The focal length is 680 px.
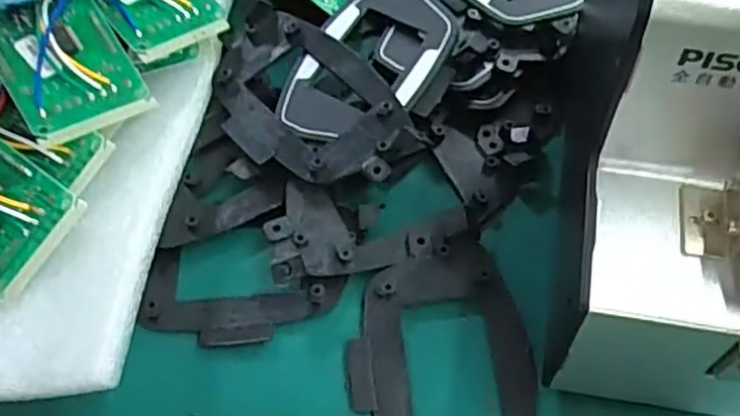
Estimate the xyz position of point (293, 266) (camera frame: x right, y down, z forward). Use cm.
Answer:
(-3.0, 2.4, 27.7)

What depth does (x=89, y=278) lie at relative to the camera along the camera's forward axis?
26.0cm

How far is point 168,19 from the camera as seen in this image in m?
0.326

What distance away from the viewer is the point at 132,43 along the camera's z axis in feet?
1.032

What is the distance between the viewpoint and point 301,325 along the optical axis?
0.280 metres

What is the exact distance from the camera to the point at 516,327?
272mm

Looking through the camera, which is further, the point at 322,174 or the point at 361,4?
the point at 361,4

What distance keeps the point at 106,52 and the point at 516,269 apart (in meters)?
0.202

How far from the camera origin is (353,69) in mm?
325

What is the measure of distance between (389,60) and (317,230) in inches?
3.74

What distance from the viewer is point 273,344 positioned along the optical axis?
0.276 m

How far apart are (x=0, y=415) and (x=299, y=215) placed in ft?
0.446

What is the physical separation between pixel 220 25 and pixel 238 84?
0.034 metres

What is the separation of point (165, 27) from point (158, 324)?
0.136 metres

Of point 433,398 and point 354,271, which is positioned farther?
point 354,271

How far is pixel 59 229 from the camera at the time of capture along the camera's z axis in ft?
0.912

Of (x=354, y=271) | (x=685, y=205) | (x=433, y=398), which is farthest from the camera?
(x=354, y=271)

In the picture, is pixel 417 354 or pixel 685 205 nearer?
pixel 685 205

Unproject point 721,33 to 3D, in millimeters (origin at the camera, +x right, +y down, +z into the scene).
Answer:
(92, -46, 172)

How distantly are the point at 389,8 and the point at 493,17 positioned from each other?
5.2 cm

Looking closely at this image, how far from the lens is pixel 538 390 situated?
258 millimetres

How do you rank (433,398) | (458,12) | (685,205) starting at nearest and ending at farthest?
(685,205), (433,398), (458,12)

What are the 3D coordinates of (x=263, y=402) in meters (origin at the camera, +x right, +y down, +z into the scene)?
(-0.041, 0.076, 0.264)
